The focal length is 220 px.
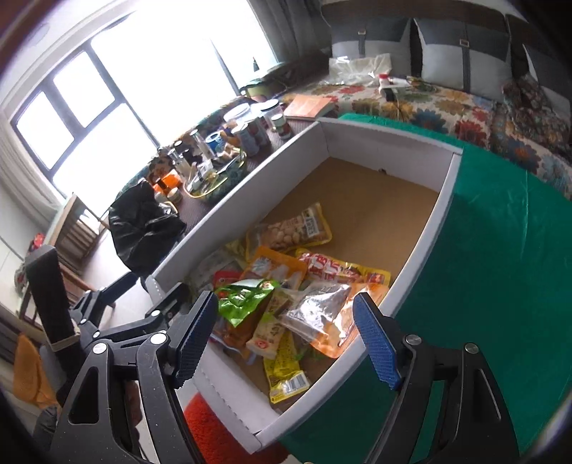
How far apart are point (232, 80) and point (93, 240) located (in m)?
2.695

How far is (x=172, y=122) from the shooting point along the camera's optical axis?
7.397 feet

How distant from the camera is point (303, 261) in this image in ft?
1.059

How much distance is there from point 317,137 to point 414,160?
214 millimetres

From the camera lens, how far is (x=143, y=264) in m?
0.506

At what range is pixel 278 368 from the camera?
0.841 ft

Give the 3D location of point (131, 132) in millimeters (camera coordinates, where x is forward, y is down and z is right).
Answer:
(1982, -1268, -1848)

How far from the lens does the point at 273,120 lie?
2.359 ft

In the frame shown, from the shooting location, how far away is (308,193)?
43.7 cm

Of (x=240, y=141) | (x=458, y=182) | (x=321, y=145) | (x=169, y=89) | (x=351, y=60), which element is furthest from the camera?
(x=169, y=89)

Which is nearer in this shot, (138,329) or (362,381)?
(138,329)

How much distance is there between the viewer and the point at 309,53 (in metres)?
1.167

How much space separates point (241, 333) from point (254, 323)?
0.079 feet

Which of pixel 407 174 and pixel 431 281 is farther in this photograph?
pixel 407 174

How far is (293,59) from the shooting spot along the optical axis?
117.3cm

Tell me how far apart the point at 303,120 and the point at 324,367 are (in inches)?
33.90

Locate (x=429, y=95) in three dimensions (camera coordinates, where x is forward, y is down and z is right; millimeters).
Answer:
(654, -624, 646)

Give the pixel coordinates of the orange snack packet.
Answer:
(329, 317)
